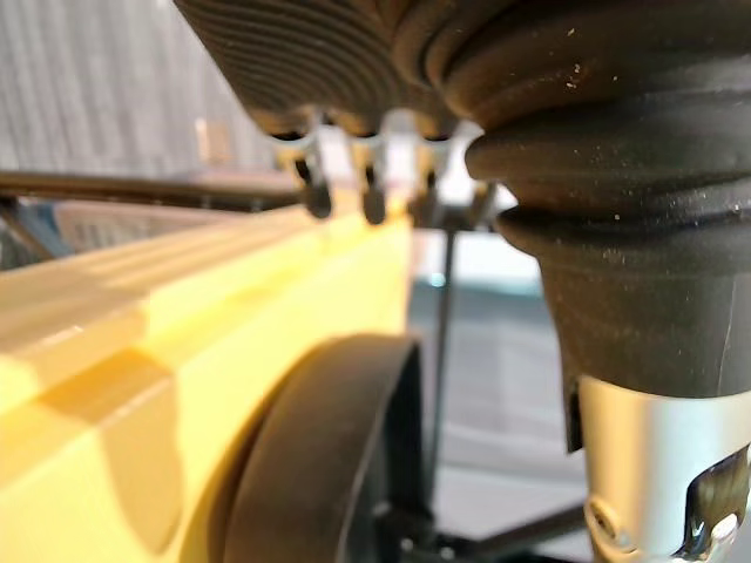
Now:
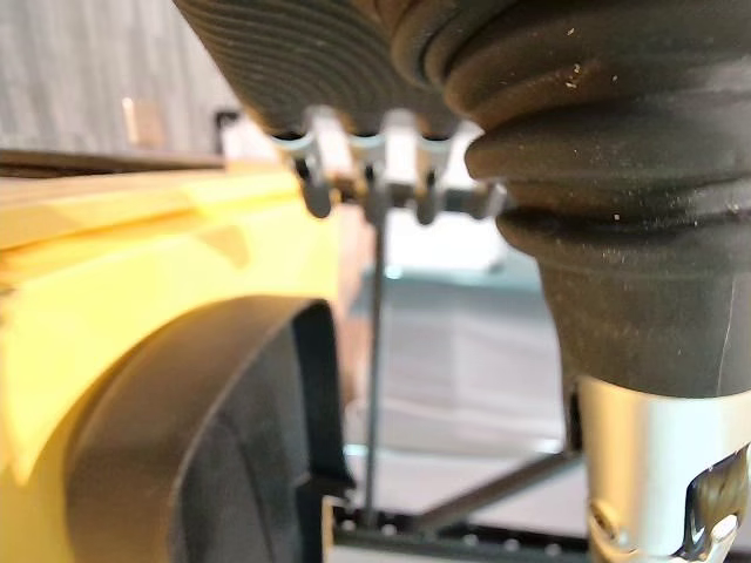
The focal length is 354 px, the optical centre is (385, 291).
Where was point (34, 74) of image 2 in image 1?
[120, 101]
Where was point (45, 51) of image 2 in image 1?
[129, 79]
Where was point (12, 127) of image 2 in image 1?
[101, 149]
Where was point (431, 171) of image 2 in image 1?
on the gripper
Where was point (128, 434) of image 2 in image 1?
[291, 496]
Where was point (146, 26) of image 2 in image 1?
hidden
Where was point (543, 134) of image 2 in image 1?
on the gripper
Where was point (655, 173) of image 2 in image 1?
on the gripper
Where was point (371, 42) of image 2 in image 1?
on the gripper
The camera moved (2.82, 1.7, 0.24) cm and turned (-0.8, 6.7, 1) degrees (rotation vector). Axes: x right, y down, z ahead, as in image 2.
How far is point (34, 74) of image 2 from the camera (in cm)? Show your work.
In image 1: (120, 101)
Lens distortion: small
Corrected for the turn = (120, 101) rotated by (0.8, -6.7, -1) degrees = (42, 80)
Disparity in x = 42 - 34 = 8 px, too small to triangulate
Depth by eye ≈ 70.3 cm
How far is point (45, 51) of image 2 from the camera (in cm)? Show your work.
In image 1: (129, 79)
Lens distortion: small
Corrected for the turn = (129, 79) rotated by (0.8, -6.7, -1) degrees = (53, 56)
Disparity in x = 53 - 45 = 8 px, too small to triangulate
Depth by eye ≈ 71.3 cm
